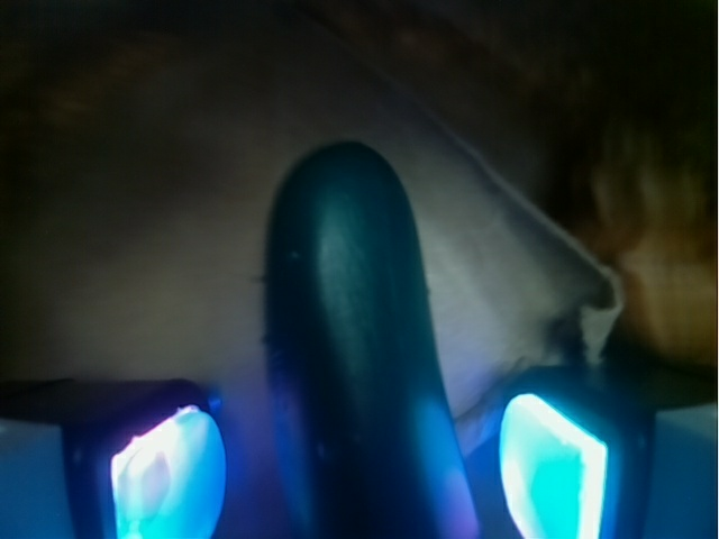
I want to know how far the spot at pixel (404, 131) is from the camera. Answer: 7.6 cm
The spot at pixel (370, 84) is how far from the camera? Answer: 7.6 cm
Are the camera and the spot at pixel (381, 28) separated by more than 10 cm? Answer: no
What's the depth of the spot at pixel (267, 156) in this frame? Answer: 7.4 cm
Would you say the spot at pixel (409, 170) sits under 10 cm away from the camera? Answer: yes
